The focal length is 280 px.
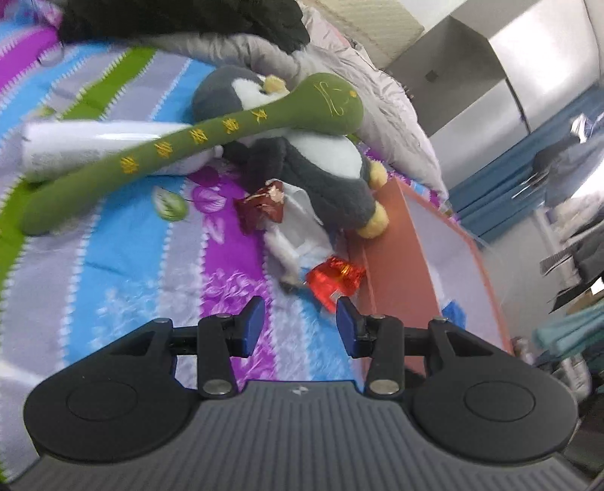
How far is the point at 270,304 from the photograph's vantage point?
0.983 ft

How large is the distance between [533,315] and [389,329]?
2.45 metres

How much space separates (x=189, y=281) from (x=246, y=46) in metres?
0.44

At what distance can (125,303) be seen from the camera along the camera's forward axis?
20.4 centimetres

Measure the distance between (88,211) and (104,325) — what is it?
0.369 ft

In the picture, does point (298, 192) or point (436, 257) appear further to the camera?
point (436, 257)

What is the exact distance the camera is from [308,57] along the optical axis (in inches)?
21.59

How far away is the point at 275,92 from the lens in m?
0.34

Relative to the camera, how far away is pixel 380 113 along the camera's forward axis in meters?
0.67

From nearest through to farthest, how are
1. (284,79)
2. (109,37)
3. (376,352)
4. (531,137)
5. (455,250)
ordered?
(376,352), (109,37), (284,79), (455,250), (531,137)

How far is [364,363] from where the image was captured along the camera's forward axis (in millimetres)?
337

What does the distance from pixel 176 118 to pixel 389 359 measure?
393mm

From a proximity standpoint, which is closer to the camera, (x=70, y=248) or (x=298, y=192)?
(x=70, y=248)

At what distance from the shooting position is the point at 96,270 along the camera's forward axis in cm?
19.9

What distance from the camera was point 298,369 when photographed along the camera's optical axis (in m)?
0.27

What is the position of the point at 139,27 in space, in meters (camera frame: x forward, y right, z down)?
(0.319, -0.276, -0.358)

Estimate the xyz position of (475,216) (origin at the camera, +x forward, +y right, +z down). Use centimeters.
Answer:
(208.4, 148.2, -19.2)

